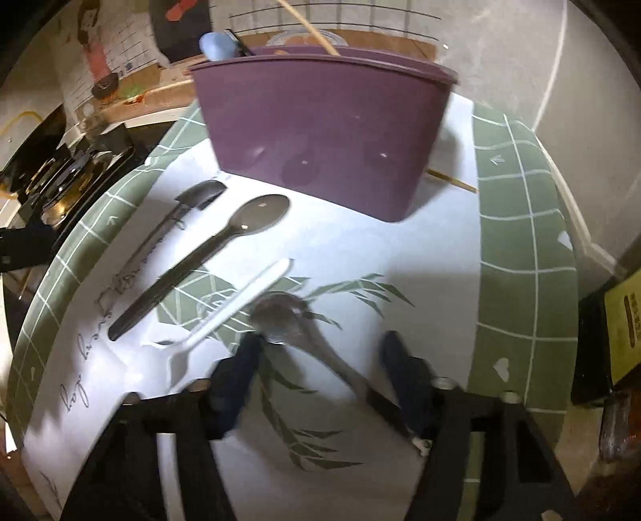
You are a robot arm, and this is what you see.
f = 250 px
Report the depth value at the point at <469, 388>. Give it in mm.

107 mm or so.

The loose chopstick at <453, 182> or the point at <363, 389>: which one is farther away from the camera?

The loose chopstick at <453, 182> is the more distant one.

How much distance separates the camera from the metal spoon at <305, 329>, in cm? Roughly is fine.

Maybe 13 cm.

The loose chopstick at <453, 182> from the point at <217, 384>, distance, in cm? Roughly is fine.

Just about 23 cm.

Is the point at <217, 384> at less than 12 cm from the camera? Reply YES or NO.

YES

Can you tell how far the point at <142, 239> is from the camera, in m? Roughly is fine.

Estimated at 0.17 m.

